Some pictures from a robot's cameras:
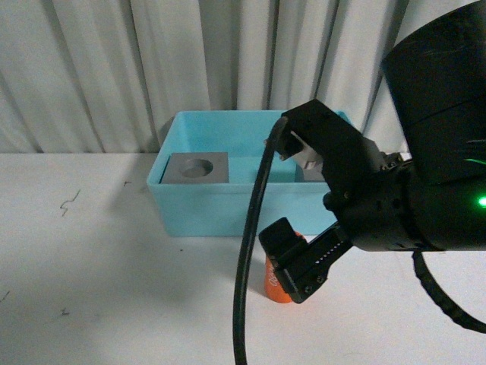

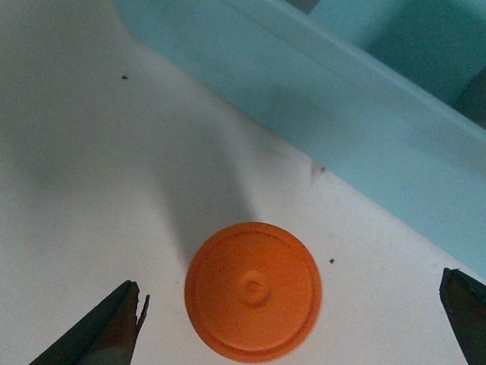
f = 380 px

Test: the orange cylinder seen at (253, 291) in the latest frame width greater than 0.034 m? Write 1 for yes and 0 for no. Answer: 1
